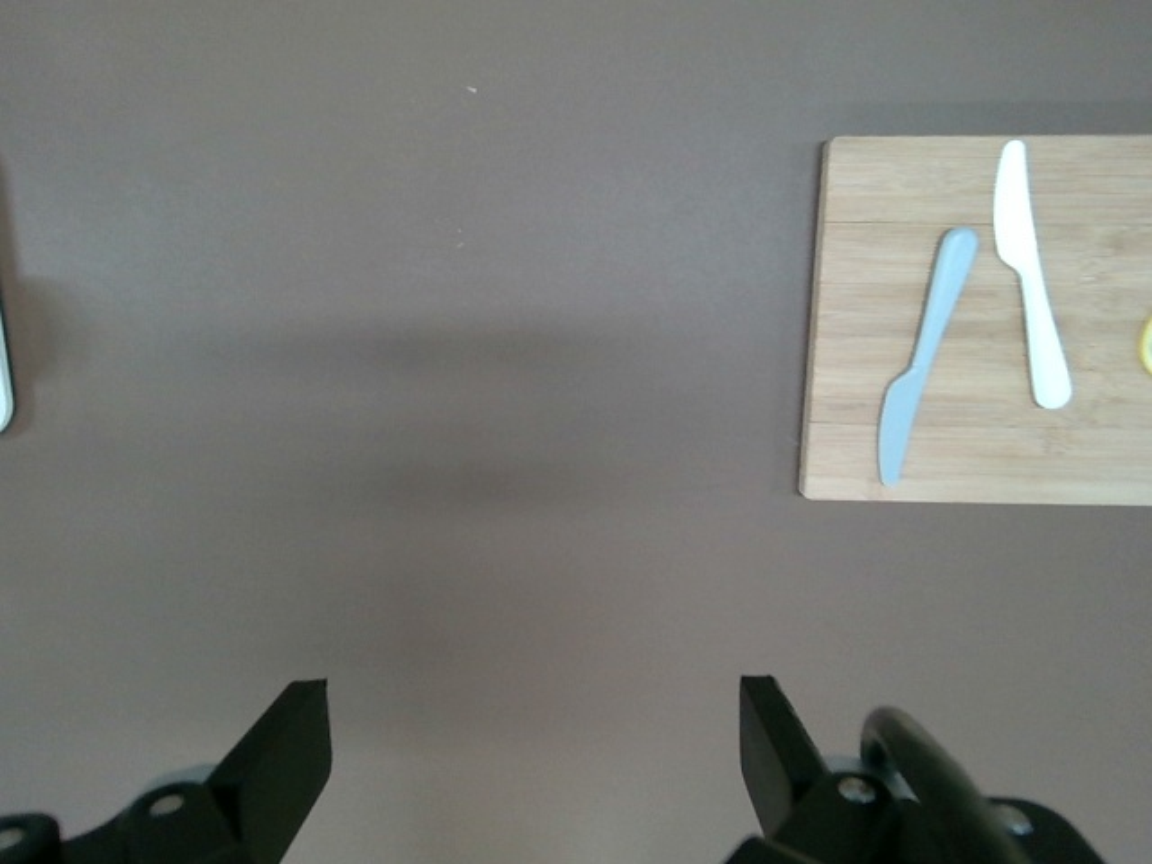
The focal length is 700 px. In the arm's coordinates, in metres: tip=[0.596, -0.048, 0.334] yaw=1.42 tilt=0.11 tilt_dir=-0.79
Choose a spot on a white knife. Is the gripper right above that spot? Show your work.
White knife: at (1014, 225)
Spot straight below the gripper: (589, 424)
Error right in the image ≈ 0.274 m
Error up in the image ≈ 0.130 m
Image right, in the arm's axes = (cos(yaw), sin(yaw)) = (cos(1.42), sin(1.42)) = (0.150, 0.989)
Image up, in the arm's axes = (-sin(yaw), cos(yaw)) = (-0.989, 0.150)
Move = error right · image right + error up · image up = 0.274 · (0.150, 0.989) + 0.130 · (-0.989, 0.150) = (-0.087, 0.290) m
Goal = tip + move = (0.596, -0.048) + (-0.087, 0.290) = (0.509, 0.242) m
Distance to move = √((-0.087)² + 0.290²) = 0.303 m
Lined up (within 0.02 m)? 0.303 ≥ 0.02, so no
